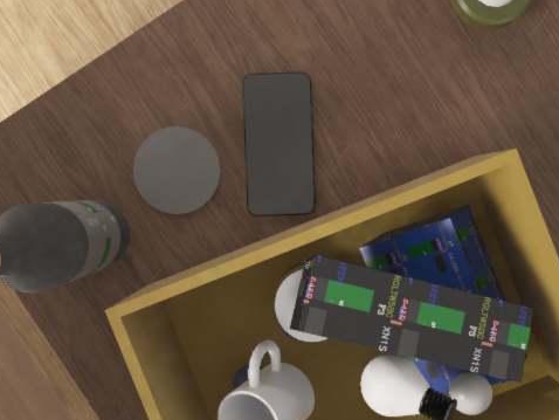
[request] What's the camera depth reading for the box at column 412, row 317 (centimeters)? Round it. Number only.
[reply] 65
[request] Estimate the real-world distance between the coaster at column 177, row 170 and the box at column 412, row 317. In centimeters, please. Round it. Number only.
[reply] 31
[request] Between the bulb at column 404, row 390 and the mug at column 254, row 417, what's the distance (centimeters)? Round it. Number only.
[reply] 18
[request] When you look at this photo, can you tell me which of the two, the bulb at column 404, row 390 or the coaster at column 177, row 170, is positioned farther away from the camera that took it?
[reply] coaster
[request] Find the depth of the mug at column 254, row 417. In centimeters, please. Round it. Number only.
[reply] 76
[request] Please tell me the depth of the point at column 137, row 114 as seen from the camera. In centimeters, please. Round it. Number only.
[reply] 82
[request] At what distance from the camera does the point at column 187, row 362 appear (centimeters)? Round it. Number only.
[reply] 82
